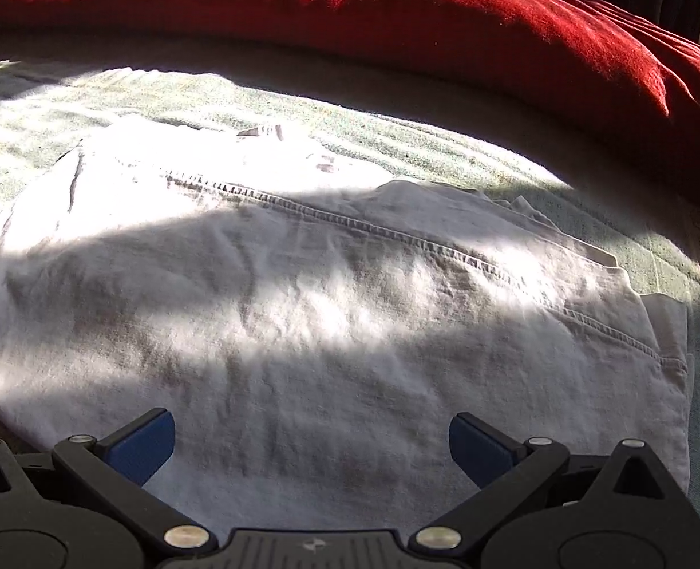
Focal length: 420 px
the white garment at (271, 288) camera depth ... 0.214 m.
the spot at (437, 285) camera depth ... 0.226 m.
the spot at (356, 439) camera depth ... 0.171 m.
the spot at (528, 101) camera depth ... 0.388 m.
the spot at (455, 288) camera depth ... 0.225 m.
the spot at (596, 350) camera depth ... 0.214 m.
